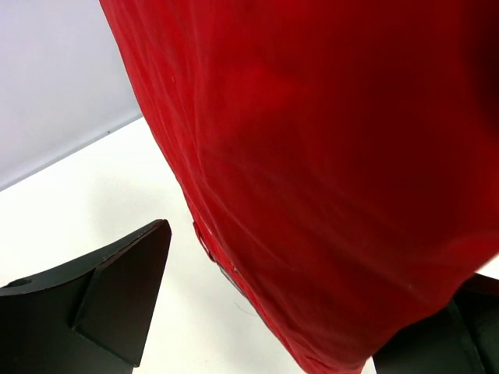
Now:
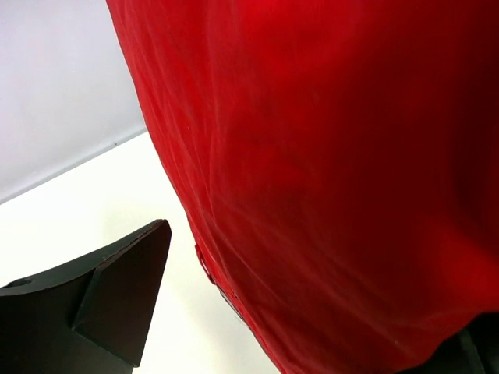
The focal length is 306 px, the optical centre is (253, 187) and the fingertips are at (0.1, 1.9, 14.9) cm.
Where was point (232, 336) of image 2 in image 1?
[234, 321]
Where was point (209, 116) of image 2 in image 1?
[191, 53]
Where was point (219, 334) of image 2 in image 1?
[220, 320]
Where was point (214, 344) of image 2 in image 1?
[216, 330]
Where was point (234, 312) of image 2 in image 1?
[235, 288]
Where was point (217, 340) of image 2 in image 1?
[219, 326]
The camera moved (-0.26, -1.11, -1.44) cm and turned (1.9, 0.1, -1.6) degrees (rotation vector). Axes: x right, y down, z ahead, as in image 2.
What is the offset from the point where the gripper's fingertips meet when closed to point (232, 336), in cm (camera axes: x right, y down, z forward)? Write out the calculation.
In image 1: (234, 321)
Lens distortion: small
Corrected for the turn = (234, 321) rotated by (-1.9, -0.1, 1.6) degrees = (229, 333)
Shift in x = 229 - 232 = -3 px, too small to triangulate
Depth: about 35.5 cm
Right of the camera = (x - centre x) * depth / focal length = (232 - 253) * 35.5 / 306 = -2.4 cm
Down from the camera = (y - centre y) * depth / focal length = (336 - 187) * 35.5 / 306 = 17.3 cm
From the fingertips = (right, down, depth) - fingertips = (-2.4, 17.3, 35.5) - (0.1, 1.9, 14.9) = (-2.5, 15.4, 20.6) cm
If I closed now, would that point be between the fingertips? no
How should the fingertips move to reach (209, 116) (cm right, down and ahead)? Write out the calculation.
In image 1: (191, 53)
Lens distortion: small
Corrected for the turn = (191, 53) rotated by (-1.9, -0.1, 1.6) degrees = (195, 63)
Shift in y = 63 - 116 = -53 px
Pixels from centre = 63 - 187 = -124 px
Depth = (focal length * move down - pixels from centre * move ahead) / shift = (306 * (-1.11) - (-124) * (-1.44)) / (-53) = (-339.66 - 178.56) / (-53) = -518.22 / (-53) = 9.8 cm
Right of the camera = (x - centre x) * depth / focal length = (209 - 253) * 9.8 / 306 = -1.4 cm
Down from the camera = (y - centre y) * depth / focal length = (116 - 187) * 9.8 / 306 = -2.3 cm
From the fingertips = (right, down, depth) - fingertips = (-1.4, -2.3, 9.8) - (0.1, 1.9, 14.9) = (-1.5, -4.2, -5.1) cm
If I closed now, would that point be between the fingertips? no
